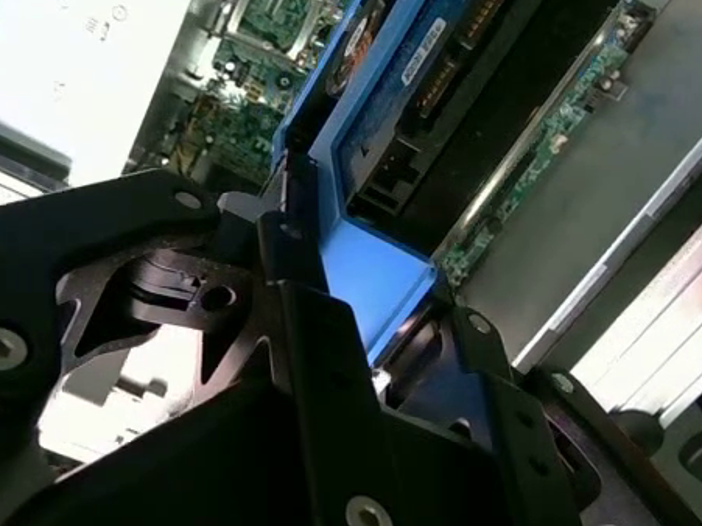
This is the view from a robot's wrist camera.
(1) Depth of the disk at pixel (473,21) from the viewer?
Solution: 11.9 centimetres
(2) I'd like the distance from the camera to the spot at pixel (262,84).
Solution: 40.9 centimetres
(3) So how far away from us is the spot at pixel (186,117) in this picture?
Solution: 41.9 centimetres
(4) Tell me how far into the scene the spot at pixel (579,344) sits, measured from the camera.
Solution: 33.2 centimetres
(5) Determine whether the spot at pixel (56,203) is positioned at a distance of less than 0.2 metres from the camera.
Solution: Yes
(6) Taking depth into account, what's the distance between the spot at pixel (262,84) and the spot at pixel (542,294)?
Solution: 22.3 centimetres
